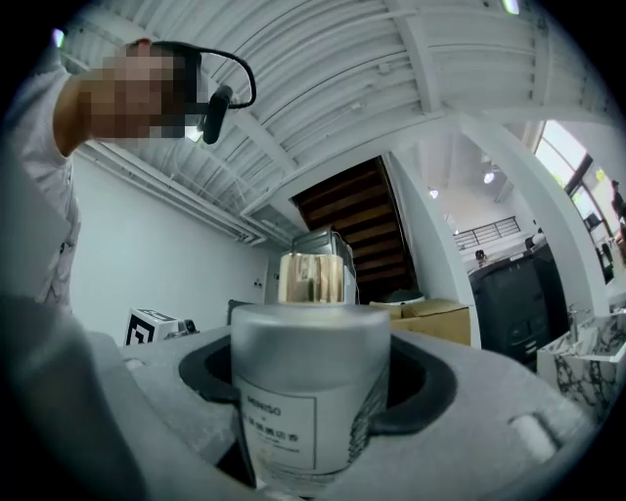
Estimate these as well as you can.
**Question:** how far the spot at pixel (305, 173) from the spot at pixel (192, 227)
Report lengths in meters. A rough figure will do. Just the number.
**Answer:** 1.9

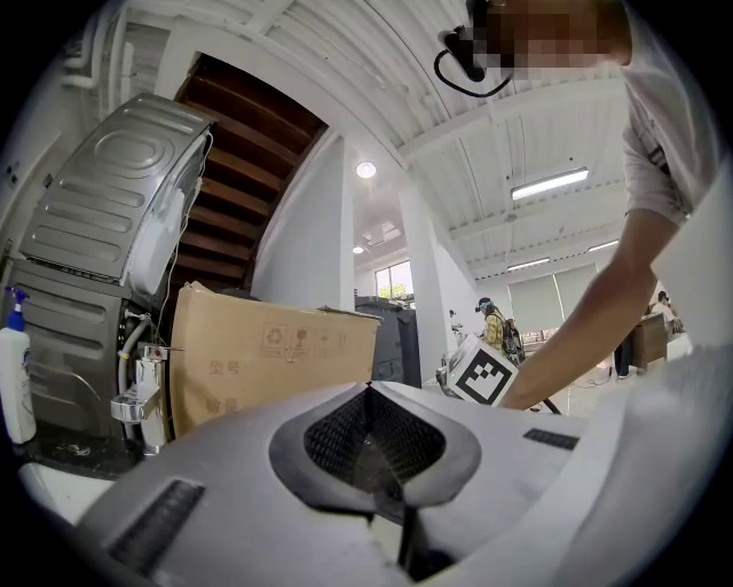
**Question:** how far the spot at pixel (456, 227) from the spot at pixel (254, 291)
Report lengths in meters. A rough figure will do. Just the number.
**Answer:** 3.4

